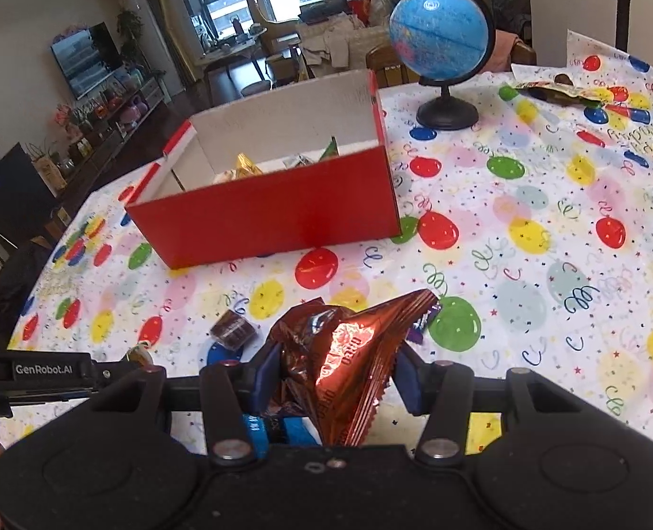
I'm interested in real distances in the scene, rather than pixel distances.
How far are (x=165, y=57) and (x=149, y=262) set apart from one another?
4.748m

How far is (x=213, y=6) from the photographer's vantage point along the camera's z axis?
12.378ft

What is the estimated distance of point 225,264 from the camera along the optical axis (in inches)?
15.62

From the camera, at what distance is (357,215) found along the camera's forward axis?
334mm

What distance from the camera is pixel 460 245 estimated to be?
0.325m

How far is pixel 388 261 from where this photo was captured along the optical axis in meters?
0.335

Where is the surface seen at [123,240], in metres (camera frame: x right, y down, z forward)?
(-0.330, -0.040, 0.507)

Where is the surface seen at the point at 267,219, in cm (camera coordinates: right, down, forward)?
(-5.8, -4.5, 34.1)

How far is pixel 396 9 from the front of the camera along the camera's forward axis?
1.242 ft

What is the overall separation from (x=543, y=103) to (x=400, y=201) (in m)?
0.356

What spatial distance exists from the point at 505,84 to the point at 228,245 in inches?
20.09

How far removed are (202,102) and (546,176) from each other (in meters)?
3.910

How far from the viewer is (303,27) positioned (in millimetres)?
2300

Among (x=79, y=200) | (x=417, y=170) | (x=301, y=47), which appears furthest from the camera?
(x=79, y=200)

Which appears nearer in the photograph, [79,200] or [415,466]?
[415,466]

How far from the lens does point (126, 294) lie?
411mm

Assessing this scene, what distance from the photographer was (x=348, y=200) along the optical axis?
319mm

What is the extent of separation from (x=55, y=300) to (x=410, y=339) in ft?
1.807

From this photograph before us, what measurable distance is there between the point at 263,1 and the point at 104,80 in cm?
235.8

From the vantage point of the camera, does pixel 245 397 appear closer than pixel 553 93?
Yes

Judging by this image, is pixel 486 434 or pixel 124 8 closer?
pixel 486 434

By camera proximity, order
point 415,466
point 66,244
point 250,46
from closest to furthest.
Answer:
point 415,466 < point 66,244 < point 250,46

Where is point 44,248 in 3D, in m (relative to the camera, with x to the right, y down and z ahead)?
(-0.705, -0.042, 0.677)
